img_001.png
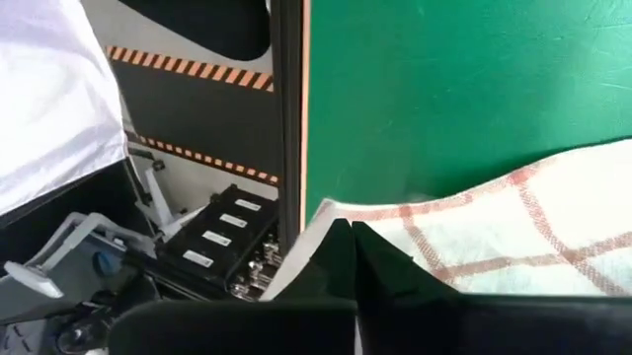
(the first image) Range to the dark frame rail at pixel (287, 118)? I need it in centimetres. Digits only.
22.9

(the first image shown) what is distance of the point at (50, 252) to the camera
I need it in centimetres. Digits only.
135.8

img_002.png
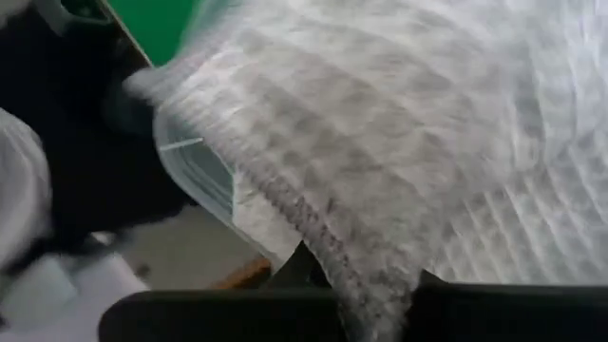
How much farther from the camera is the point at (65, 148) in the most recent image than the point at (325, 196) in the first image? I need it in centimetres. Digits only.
34.2

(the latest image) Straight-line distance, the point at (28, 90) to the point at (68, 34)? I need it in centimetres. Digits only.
41.1

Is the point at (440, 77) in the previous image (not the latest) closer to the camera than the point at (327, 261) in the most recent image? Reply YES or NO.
NO

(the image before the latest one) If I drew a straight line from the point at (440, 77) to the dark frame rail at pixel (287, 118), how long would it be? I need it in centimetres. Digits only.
10.5

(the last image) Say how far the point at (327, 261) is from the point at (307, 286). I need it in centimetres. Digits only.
1.2

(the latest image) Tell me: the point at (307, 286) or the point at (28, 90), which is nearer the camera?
point at (307, 286)

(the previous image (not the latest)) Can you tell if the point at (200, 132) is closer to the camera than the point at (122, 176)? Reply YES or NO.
YES

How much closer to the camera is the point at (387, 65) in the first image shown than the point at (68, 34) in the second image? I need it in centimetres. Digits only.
10.9

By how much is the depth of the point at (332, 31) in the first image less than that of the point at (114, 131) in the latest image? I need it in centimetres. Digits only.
41.2

